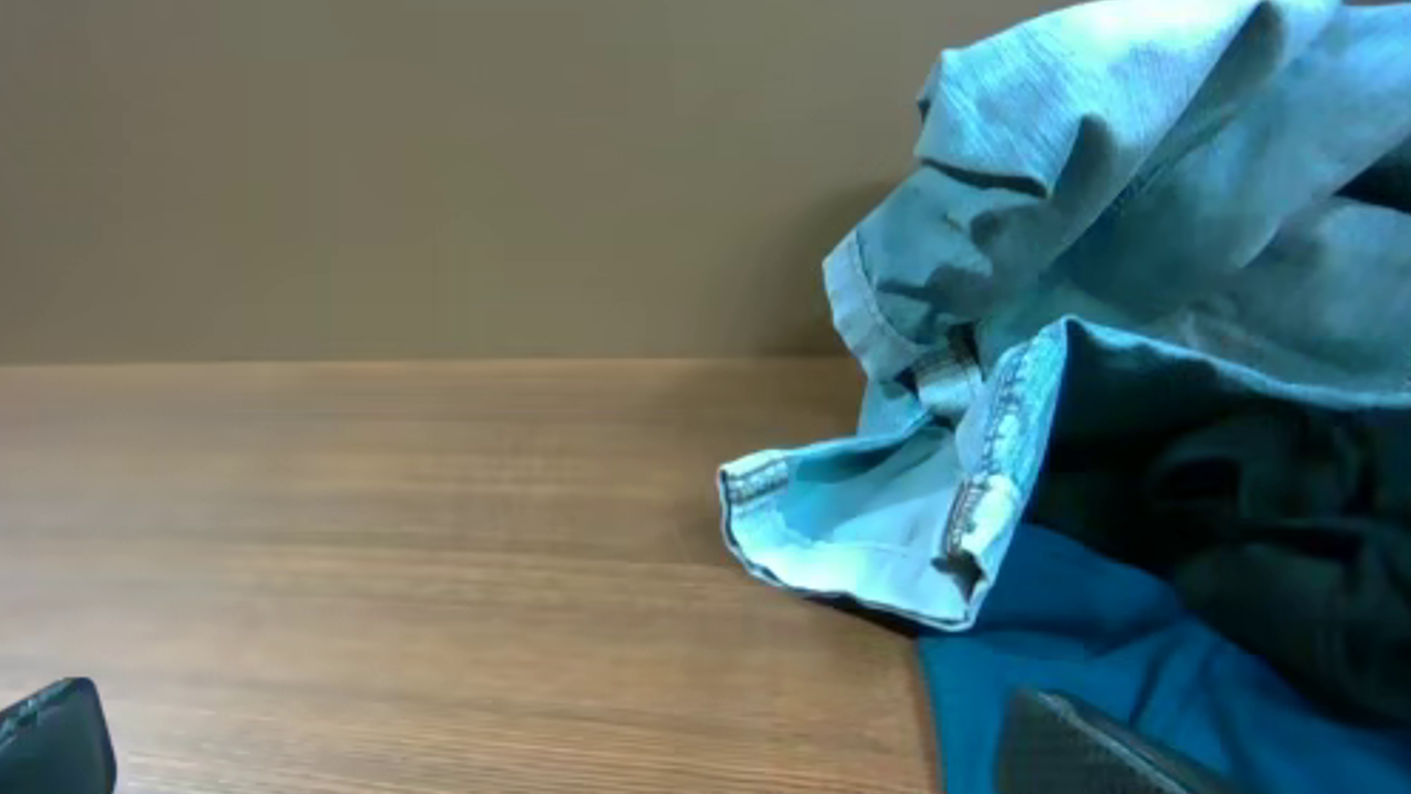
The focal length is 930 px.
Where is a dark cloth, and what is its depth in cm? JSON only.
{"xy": [1301, 510], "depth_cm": 30.8}
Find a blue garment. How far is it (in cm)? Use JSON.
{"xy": [1085, 633], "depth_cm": 32.4}
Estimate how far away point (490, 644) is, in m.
0.386
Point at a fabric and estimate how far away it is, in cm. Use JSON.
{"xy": [1181, 231], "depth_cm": 37.9}
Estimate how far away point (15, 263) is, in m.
0.703
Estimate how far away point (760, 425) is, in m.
0.534
